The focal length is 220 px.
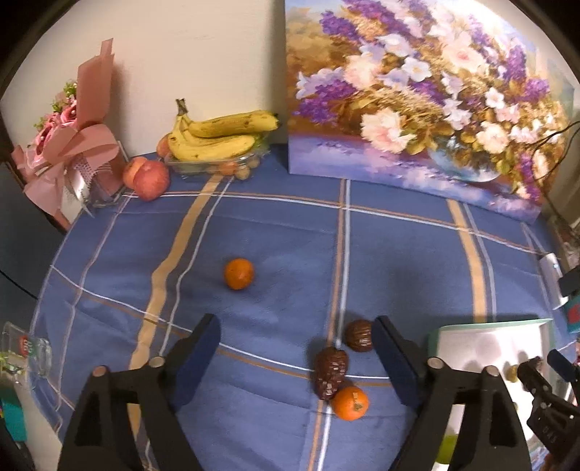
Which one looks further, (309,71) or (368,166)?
(368,166)

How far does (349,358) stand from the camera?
7.75 inches

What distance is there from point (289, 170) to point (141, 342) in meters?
0.34

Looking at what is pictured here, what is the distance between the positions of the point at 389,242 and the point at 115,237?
1.488ft

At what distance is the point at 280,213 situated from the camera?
31.1 cm

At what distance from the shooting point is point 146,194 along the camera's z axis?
32.8 cm

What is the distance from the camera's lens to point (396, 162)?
306mm

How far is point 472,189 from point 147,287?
0.55 meters

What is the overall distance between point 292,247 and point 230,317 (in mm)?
115

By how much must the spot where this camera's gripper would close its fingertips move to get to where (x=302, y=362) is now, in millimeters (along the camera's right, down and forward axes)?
(10, 77, 81)

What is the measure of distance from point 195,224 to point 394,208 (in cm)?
30.3

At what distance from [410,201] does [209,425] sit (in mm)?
415

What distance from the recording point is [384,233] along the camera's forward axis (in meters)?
0.29

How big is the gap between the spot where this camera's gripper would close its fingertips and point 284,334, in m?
0.11

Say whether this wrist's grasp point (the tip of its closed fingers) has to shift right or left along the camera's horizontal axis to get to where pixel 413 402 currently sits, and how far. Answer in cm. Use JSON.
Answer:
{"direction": "right", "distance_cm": 4.4}

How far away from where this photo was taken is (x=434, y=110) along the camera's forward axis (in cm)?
22.6

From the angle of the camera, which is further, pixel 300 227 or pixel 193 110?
pixel 193 110

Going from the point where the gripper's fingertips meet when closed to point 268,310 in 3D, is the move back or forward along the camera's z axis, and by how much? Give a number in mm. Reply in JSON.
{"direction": "forward", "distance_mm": 112}

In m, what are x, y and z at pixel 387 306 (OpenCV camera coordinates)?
(0.109, 0.060, 0.236)

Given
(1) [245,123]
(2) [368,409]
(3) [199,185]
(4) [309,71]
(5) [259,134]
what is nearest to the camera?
(2) [368,409]

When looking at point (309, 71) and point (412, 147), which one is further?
point (412, 147)

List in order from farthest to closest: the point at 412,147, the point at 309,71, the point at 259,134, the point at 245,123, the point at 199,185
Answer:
the point at 199,185 → the point at 259,134 → the point at 245,123 → the point at 412,147 → the point at 309,71

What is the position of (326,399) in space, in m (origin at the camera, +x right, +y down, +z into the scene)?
(0.034, 0.148, 0.190)

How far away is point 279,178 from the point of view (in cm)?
35.5

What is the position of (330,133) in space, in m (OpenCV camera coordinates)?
(0.056, -0.181, 0.297)

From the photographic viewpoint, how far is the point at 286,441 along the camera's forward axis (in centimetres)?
16.6

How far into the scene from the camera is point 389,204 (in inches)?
12.40
